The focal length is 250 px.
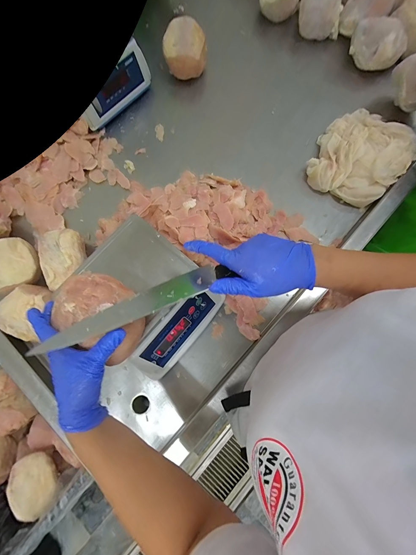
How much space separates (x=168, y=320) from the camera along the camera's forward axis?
0.441 metres

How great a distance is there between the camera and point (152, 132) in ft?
2.287

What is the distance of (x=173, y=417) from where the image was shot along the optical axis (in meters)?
0.517

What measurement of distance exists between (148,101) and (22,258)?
564 mm

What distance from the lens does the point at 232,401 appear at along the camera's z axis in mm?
433

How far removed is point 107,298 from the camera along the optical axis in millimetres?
347

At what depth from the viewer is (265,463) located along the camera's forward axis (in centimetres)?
22.0

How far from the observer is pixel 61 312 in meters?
0.343

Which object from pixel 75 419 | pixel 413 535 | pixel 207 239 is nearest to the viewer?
pixel 413 535

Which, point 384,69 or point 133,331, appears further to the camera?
point 384,69

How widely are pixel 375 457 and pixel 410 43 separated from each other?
1030mm

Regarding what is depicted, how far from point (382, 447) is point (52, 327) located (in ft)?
1.215

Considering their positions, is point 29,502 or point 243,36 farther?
point 243,36

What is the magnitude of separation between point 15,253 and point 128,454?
0.480m

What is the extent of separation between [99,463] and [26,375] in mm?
326

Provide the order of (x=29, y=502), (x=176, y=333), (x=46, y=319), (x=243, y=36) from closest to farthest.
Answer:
1. (x=46, y=319)
2. (x=176, y=333)
3. (x=29, y=502)
4. (x=243, y=36)

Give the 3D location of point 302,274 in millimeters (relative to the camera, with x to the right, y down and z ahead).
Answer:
(114, -4, 306)

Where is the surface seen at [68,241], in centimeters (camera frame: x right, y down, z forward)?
(-30.1, -7.8, 53.4)

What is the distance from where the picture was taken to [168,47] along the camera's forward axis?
2.207ft

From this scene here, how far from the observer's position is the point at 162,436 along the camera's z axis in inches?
19.92

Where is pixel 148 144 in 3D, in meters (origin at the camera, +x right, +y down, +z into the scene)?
(-0.164, -0.367, 0.687)

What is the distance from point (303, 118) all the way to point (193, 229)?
1.667ft

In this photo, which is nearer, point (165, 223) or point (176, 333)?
point (176, 333)
